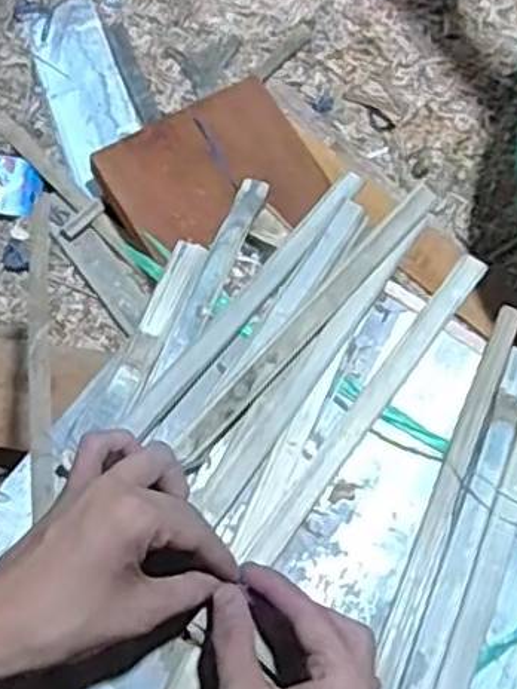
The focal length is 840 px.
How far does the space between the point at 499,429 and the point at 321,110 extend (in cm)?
51.7

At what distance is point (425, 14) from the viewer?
0.942 m

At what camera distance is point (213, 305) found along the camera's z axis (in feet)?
1.801

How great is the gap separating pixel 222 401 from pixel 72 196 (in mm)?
441

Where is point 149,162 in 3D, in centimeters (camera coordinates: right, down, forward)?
(-11.3, -18.7, 84.6)

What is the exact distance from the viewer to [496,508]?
1.691 feet

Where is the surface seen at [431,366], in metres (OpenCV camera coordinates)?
(0.113, 0.014, 0.562)

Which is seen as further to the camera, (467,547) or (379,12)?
(379,12)

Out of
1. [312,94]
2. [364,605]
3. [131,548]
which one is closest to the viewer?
[131,548]

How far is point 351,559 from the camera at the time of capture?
0.503 m

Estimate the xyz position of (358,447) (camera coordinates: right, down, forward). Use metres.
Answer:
(0.062, 0.064, 0.531)

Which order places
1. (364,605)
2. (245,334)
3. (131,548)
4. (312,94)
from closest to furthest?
(131,548), (364,605), (245,334), (312,94)

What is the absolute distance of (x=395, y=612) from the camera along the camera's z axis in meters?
0.490

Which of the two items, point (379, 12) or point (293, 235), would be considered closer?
point (293, 235)

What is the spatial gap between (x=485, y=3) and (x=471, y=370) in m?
0.567

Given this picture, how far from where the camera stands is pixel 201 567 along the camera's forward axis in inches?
17.34

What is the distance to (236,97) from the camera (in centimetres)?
88.0

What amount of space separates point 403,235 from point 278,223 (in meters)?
0.088

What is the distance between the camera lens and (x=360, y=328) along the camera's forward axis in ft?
1.838

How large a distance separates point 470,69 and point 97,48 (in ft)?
1.379

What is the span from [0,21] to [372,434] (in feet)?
2.265

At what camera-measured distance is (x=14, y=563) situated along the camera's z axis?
15.59 inches

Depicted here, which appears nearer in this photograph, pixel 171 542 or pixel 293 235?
pixel 171 542
